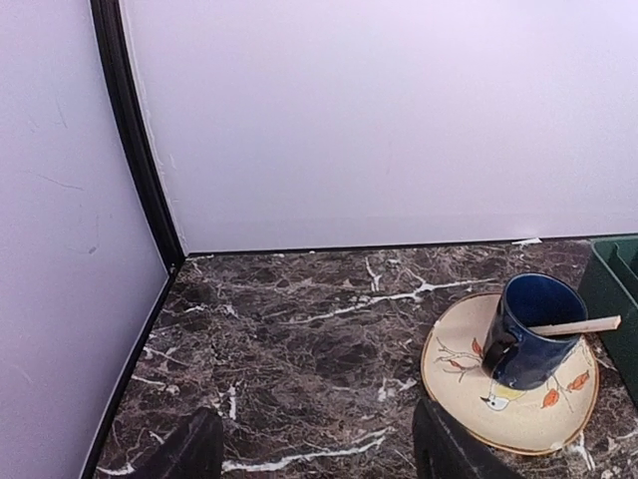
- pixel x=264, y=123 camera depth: 440 mm
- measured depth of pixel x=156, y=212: 505 mm
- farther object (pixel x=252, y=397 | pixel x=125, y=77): pixel x=125, y=77
